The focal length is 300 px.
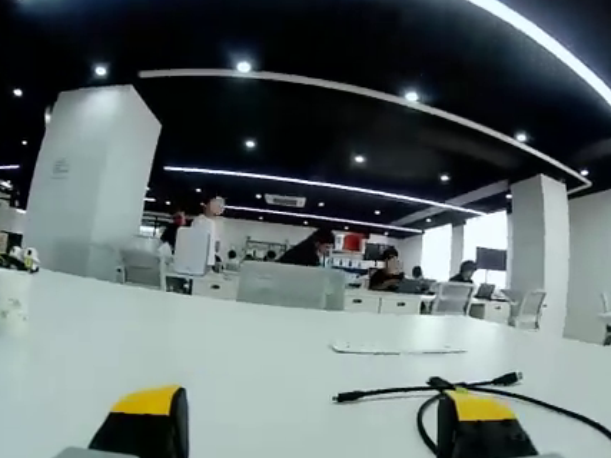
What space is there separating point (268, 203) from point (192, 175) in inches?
65.59

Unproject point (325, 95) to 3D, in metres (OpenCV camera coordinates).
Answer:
(0.230, -1.562, 3.271)

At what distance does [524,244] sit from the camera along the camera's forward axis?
3.632 metres

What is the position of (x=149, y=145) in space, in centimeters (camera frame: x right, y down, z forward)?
(-189.9, -104.6, 323.9)

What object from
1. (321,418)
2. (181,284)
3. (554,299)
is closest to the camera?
(321,418)

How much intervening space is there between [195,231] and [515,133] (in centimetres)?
397.7

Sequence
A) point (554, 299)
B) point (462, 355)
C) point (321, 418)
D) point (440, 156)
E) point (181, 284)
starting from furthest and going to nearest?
1. point (440, 156)
2. point (554, 299)
3. point (181, 284)
4. point (462, 355)
5. point (321, 418)

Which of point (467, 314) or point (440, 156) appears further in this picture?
point (440, 156)

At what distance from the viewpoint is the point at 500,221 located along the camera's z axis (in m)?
5.669

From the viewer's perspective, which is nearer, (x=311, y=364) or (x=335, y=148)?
(x=311, y=364)

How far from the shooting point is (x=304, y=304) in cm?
121.7

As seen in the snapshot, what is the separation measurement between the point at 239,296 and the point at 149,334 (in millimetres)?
762

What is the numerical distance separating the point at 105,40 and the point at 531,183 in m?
5.715

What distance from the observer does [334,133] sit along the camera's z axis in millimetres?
4123

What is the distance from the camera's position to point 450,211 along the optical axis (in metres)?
5.792

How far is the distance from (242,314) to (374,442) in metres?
0.676

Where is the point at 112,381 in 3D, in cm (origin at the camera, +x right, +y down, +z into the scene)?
(-20.6, 15.8, 24.1)

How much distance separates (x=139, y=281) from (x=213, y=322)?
2.076 metres

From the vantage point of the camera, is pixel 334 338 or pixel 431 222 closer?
pixel 334 338

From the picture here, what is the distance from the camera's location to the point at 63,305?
0.491 m

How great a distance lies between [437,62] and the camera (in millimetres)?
2369

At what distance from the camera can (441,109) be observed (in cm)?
311.0

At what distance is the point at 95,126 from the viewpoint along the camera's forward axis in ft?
7.664
